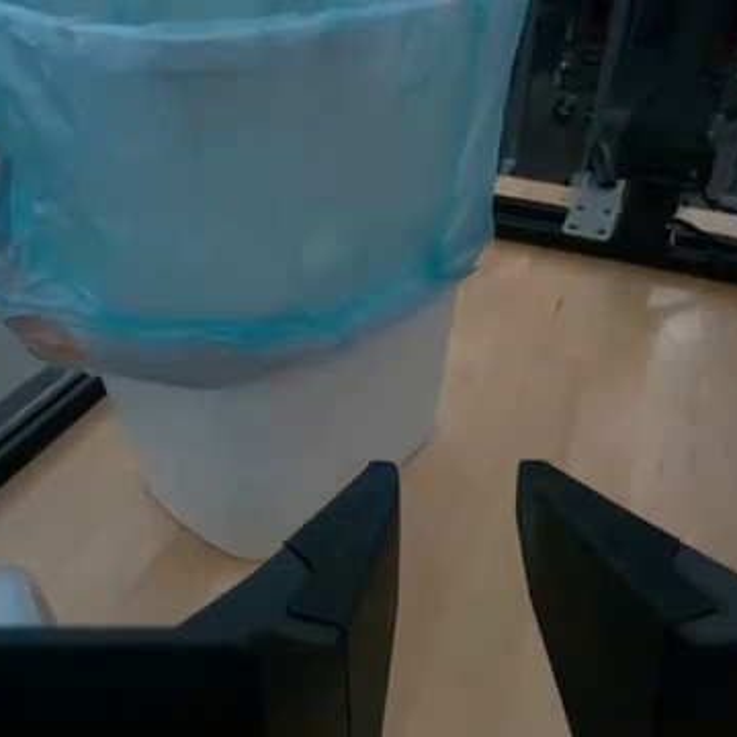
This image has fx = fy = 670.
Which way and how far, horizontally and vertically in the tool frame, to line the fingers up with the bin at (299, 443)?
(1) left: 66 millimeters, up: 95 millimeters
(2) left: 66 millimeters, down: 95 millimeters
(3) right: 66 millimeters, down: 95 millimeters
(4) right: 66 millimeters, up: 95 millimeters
(2) left: 66 millimeters, down: 95 millimeters
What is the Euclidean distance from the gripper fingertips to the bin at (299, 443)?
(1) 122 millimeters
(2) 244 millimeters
(2) 244 millimeters
